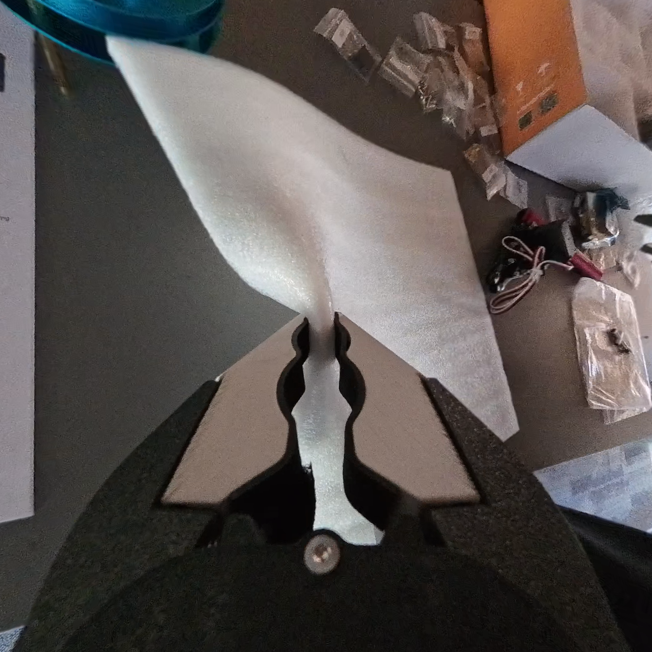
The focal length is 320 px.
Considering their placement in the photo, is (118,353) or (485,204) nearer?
(118,353)

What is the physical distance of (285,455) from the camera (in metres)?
0.07

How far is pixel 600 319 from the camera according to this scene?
44.9cm

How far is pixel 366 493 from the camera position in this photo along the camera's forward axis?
0.07 m

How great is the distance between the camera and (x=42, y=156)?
0.625 feet

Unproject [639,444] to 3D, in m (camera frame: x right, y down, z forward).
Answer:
(2.583, 0.990, 2.583)

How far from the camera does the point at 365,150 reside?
0.29 meters

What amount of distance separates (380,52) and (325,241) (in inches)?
9.61

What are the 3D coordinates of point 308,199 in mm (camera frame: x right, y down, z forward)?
(-12, -85, 226)

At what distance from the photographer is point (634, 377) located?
46.6cm

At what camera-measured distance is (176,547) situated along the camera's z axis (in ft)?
0.17

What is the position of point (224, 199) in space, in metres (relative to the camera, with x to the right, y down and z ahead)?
(-0.039, -0.047, 0.126)

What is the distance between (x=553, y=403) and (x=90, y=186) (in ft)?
1.55

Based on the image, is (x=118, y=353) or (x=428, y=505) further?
(x=118, y=353)

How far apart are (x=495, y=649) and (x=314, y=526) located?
19.5 centimetres

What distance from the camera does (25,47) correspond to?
197 millimetres

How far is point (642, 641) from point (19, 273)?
0.46m

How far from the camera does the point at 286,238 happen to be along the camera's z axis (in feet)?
0.42

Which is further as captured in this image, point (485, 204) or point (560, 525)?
point (485, 204)

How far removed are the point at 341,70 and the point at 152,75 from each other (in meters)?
0.24

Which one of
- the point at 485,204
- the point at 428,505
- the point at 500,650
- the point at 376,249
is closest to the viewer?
the point at 500,650

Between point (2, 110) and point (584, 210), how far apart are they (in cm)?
59.1

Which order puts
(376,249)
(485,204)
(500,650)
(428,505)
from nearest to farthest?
(500,650) < (428,505) < (376,249) < (485,204)
